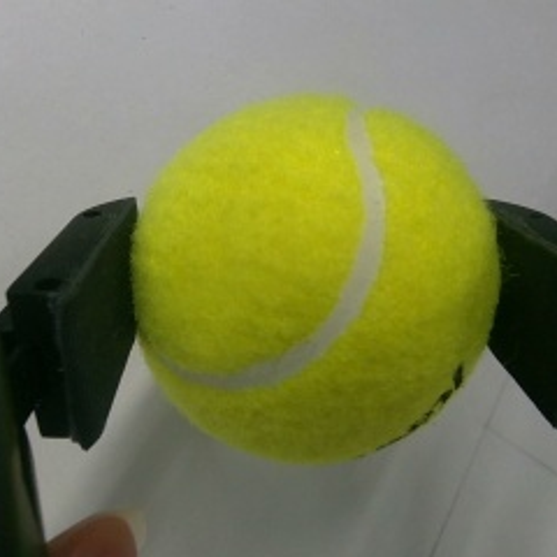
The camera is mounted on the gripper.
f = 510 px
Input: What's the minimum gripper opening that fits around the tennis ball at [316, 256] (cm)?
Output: About 6.6 cm across.
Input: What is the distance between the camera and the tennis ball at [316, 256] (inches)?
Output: Around 3.0 in.
